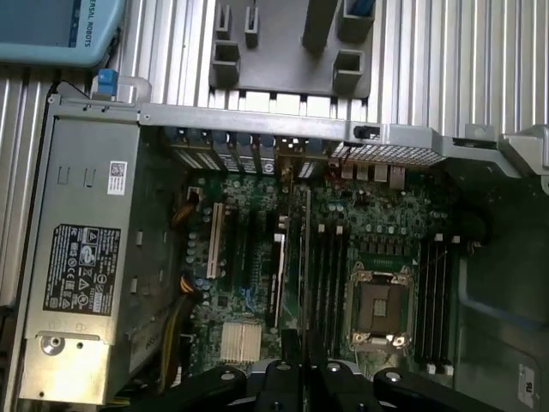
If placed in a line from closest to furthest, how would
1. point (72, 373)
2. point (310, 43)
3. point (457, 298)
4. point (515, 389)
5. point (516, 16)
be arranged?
1. point (72, 373)
2. point (515, 389)
3. point (457, 298)
4. point (310, 43)
5. point (516, 16)

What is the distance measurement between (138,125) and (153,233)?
100 millimetres

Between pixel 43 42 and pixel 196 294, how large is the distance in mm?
353

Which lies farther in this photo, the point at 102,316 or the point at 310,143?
the point at 310,143

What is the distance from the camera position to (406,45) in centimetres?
44.4

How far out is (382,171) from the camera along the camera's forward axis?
376 mm

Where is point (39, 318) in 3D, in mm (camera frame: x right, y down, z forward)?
(-171, 79, 243)

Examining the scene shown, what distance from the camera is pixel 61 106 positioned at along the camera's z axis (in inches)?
9.99

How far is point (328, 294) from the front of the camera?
39.1 centimetres

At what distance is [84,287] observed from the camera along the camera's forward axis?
0.246 m

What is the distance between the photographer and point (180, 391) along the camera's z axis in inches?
3.54

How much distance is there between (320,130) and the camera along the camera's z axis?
254 millimetres

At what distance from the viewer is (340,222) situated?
0.400 meters

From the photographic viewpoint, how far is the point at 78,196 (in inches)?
9.90

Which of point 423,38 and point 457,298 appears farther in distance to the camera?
point 423,38

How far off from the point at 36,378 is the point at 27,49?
0.369 m

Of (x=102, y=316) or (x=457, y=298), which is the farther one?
(x=457, y=298)

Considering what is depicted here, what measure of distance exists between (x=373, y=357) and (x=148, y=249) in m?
0.277

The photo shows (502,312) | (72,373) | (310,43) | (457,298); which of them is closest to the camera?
(72,373)

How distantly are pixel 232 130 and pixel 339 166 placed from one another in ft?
0.554

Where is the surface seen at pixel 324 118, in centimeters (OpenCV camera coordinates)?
(3.8, -6.9, 25.5)

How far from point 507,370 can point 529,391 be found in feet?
0.092

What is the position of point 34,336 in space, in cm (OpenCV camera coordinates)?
(-17.4, 9.2, 24.2)
